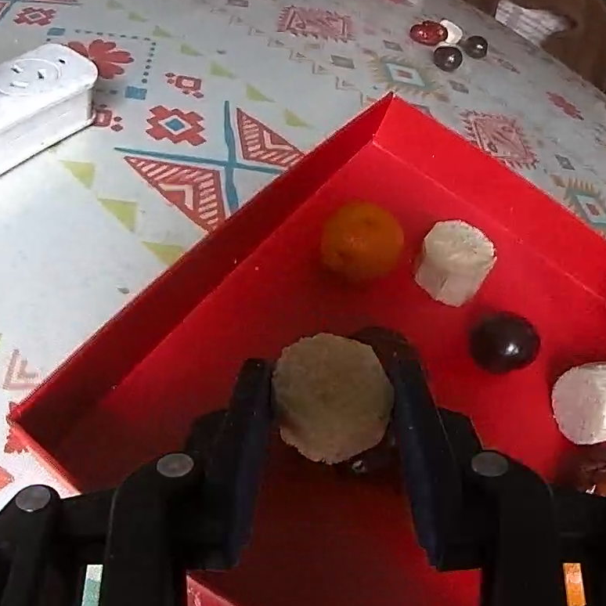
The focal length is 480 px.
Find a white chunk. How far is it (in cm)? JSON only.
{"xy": [456, 260], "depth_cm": 19.4}
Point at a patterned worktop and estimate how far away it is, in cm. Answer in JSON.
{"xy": [195, 31], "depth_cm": 30.9}
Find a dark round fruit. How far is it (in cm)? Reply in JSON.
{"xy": [504, 340], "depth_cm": 17.7}
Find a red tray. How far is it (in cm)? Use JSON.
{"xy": [544, 254], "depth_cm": 25.6}
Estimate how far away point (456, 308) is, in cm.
20.6
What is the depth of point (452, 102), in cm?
36.9
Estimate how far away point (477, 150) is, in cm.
24.5
